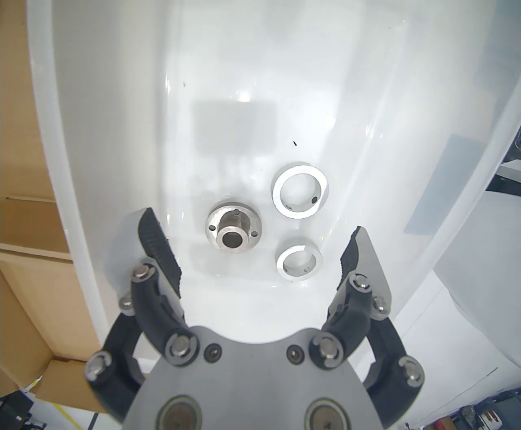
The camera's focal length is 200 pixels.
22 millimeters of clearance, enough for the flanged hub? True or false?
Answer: false
